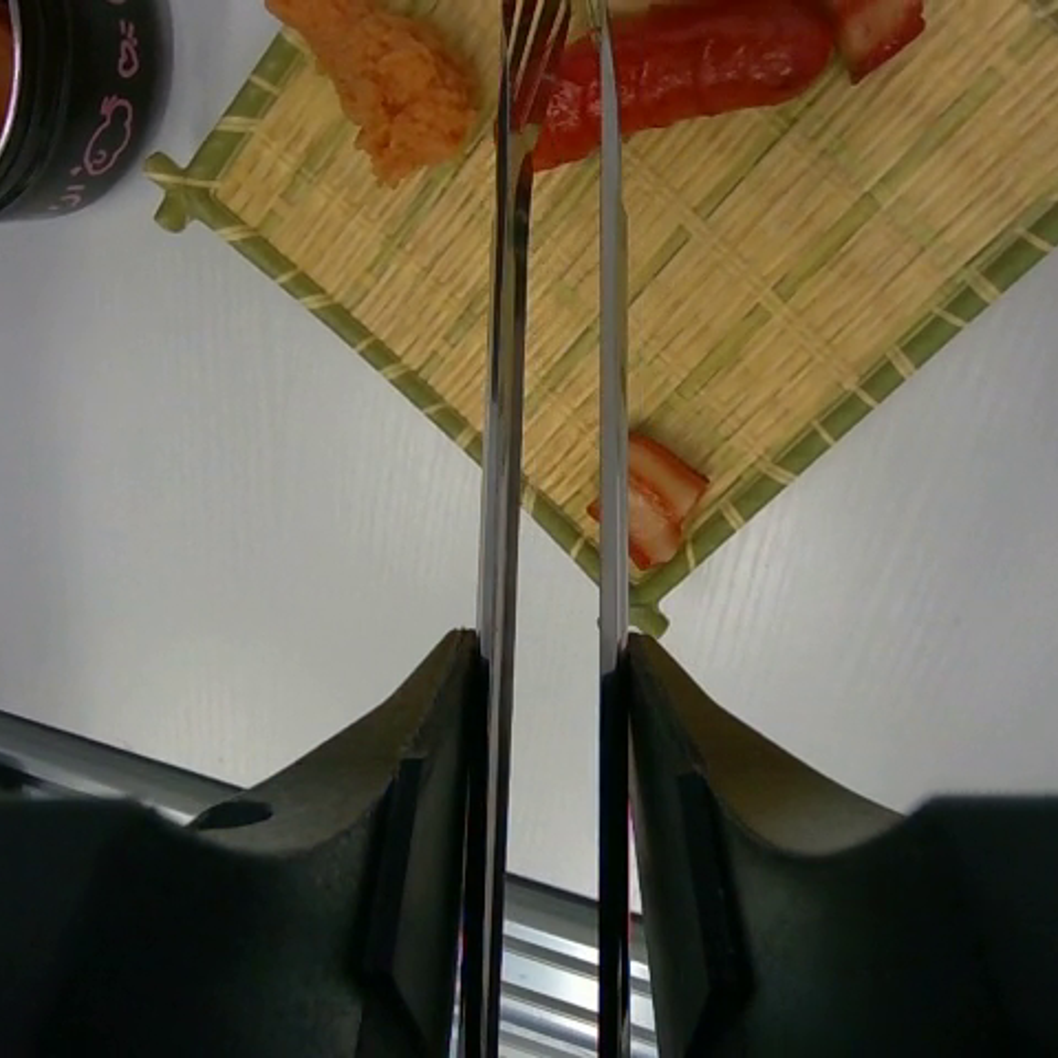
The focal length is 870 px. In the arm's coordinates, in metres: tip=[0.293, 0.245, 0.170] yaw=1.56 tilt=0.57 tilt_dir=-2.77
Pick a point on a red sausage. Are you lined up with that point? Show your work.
Red sausage: at (699, 60)
Spot straight below the gripper: (656, 455)
Error right in the picture ≈ 0.010 m
Error up in the picture ≈ 0.112 m
Picture right, in the arm's axes = (cos(yaw), sin(yaw)) = (cos(1.56), sin(1.56)) = (0.011, 1.000)
Picture up, in the arm's axes = (-sin(yaw), cos(yaw)) = (-1.000, 0.011)
Move = error right × picture right + error up × picture up = 0.010 × (0.011, 1.000) + 0.112 × (-1.000, 0.011) = (-0.112, 0.011) m
Goal = tip + move = (0.293, 0.245) + (-0.112, 0.011) = (0.181, 0.256) m
Length of the move = √((-0.112)² + 0.011²) = 0.113 m
Lined up (within 0.02 m)? 0.113 ≥ 0.02, so no
